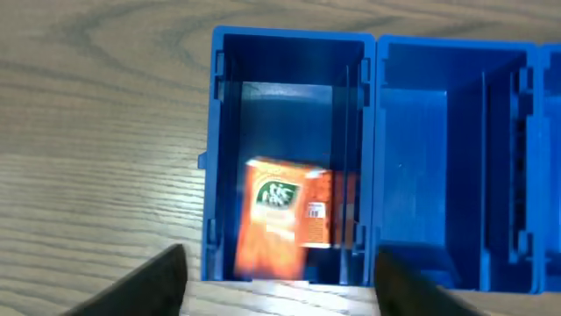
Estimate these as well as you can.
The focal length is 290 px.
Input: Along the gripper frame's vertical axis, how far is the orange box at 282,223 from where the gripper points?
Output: Down by 5.9 cm.
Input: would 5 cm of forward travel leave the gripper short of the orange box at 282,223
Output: Yes.
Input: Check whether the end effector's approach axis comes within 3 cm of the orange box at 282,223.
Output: No.
